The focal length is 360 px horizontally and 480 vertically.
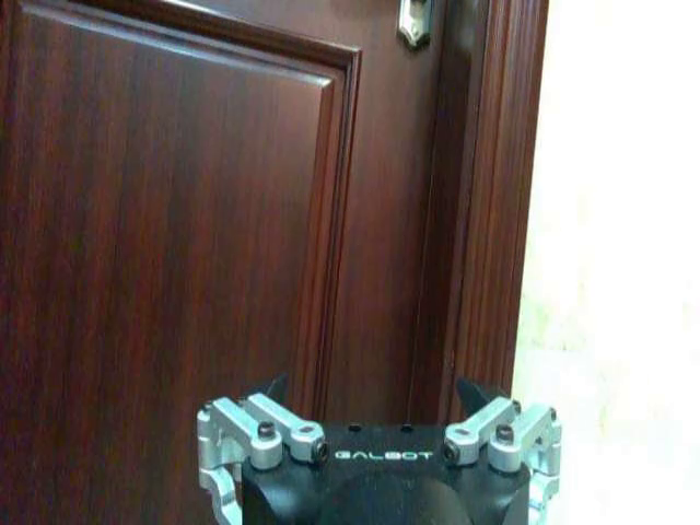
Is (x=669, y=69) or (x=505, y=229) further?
(x=669, y=69)

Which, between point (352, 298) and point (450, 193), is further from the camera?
point (352, 298)

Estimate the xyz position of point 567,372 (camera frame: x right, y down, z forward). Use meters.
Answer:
(0.258, 0.097, 0.432)

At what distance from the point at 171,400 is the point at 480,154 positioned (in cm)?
44.7

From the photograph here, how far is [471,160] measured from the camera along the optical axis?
406 mm

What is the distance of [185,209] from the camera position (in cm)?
46.1

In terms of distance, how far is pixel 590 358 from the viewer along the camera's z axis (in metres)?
0.44

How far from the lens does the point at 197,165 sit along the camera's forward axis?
462 millimetres

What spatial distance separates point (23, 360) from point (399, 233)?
0.49 meters

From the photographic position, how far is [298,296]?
0.48 m

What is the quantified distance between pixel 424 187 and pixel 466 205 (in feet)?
0.34

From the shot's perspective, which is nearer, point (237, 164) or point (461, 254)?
point (461, 254)

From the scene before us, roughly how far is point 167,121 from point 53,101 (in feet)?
0.43

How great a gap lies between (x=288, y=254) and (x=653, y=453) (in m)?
0.51

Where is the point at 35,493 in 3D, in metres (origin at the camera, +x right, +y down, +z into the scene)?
(-0.395, 0.211, 0.440)

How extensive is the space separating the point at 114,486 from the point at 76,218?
0.853 ft

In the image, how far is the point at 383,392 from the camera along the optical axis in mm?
500

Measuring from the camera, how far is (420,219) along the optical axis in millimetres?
503

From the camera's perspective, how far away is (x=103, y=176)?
17.50 inches

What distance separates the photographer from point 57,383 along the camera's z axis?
1.444ft

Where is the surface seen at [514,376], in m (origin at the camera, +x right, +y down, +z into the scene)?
(0.189, 0.098, 0.421)
